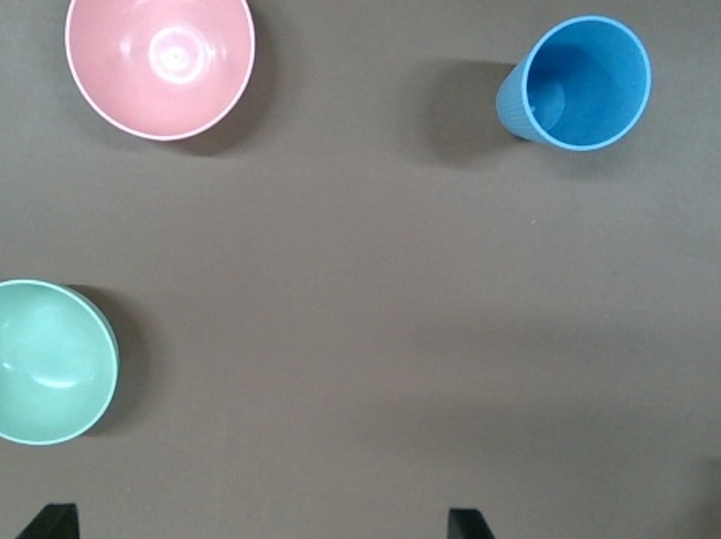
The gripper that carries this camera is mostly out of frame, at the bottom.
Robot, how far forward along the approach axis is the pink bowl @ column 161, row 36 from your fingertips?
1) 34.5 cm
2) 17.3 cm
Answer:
1)
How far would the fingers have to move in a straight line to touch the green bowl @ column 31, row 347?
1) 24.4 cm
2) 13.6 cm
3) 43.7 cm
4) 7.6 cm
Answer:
3)
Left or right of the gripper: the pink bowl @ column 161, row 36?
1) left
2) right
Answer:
1)
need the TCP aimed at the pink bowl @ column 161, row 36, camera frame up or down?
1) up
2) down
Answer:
1)
